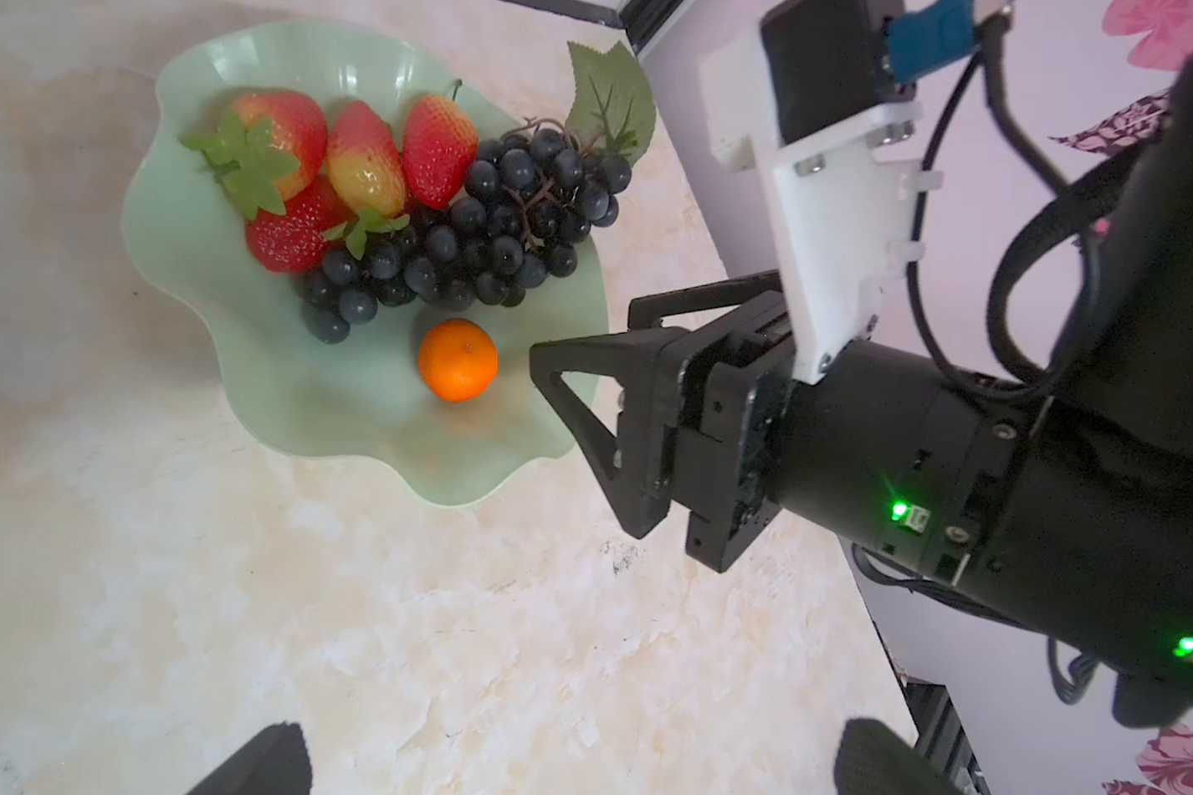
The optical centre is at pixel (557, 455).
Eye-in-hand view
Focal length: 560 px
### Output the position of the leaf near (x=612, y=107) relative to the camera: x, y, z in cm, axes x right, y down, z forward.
(2.5, -17.3, 31.8)

